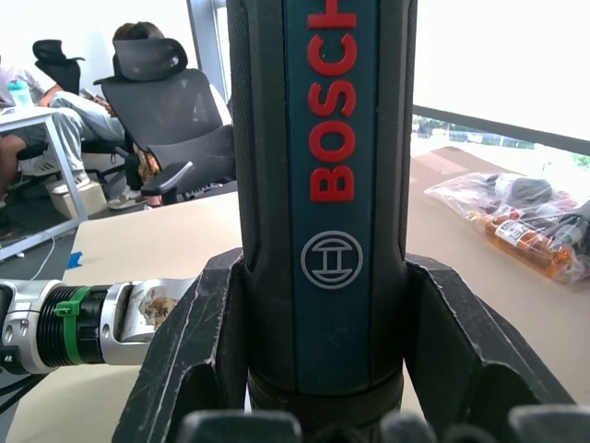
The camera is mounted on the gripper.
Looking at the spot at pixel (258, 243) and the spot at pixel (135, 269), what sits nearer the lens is the spot at pixel (258, 243).
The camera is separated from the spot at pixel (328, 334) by 2.8 inches.
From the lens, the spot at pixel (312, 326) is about 2.8 inches away.
